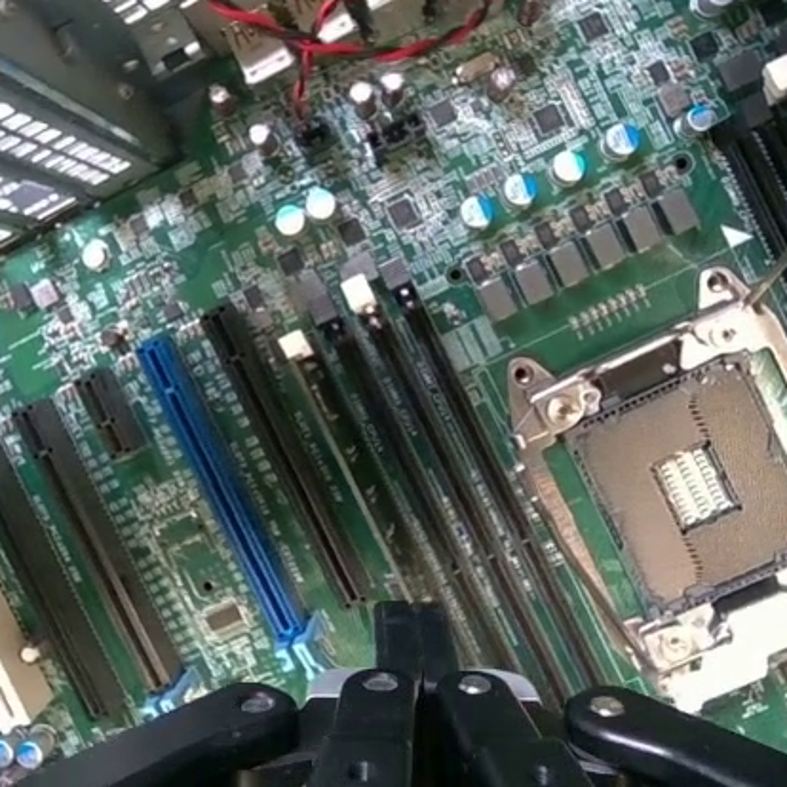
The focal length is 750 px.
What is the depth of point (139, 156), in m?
0.20
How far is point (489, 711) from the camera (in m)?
0.09
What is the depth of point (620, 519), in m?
0.20
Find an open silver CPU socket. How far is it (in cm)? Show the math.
Position in the image: (694, 487)
Opposite edges: (635, 348), (777, 660)
Size in pixels = √((777 − 635)² + (660 − 348)²) = 343 px
Actual size ≈ 8.9 cm
Distance = focal length × actual size / size in pixels = 750 × 8.9 / 343 = 19.5 cm
